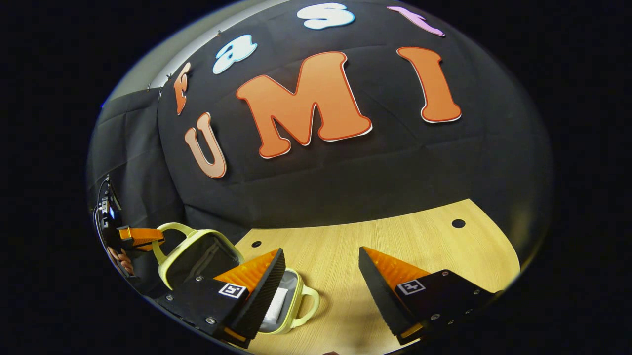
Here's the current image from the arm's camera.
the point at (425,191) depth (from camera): 17.7 in.
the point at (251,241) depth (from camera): 25.4 in.
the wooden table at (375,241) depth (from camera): 18.2 in.
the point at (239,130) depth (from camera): 17.9 in.
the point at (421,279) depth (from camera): 2.6 in.
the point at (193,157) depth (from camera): 22.1 in.
